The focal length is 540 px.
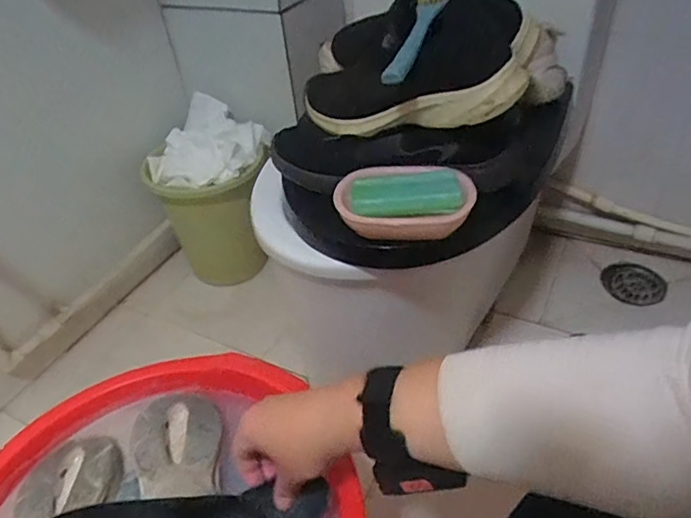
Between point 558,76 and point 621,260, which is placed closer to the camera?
point 558,76

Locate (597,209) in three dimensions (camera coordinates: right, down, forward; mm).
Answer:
(548, -108, 1181)

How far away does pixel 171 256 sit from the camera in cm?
122.9

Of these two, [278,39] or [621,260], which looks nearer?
[278,39]

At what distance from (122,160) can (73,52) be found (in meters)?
0.22

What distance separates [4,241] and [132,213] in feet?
0.81

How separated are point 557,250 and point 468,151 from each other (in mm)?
712

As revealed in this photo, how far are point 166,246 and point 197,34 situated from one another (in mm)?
455

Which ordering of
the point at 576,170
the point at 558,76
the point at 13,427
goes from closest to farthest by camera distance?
the point at 558,76
the point at 13,427
the point at 576,170

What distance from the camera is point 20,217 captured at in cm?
104.9

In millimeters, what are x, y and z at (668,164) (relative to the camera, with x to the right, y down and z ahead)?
(650, -191, 1092)

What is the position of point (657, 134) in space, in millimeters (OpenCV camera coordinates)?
(577, -230, 1004)

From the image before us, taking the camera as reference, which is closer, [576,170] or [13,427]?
[13,427]

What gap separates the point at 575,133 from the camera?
1.00m

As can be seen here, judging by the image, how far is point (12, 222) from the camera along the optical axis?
41.03 inches

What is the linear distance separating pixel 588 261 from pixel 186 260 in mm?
897

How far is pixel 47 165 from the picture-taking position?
1070 millimetres

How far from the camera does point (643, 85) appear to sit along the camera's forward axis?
956 mm

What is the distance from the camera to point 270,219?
26.06 inches

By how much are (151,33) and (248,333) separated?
2.091 ft

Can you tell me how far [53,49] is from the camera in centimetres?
99.8

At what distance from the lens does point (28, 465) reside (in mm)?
530

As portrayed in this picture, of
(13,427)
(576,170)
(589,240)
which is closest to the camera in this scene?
(13,427)
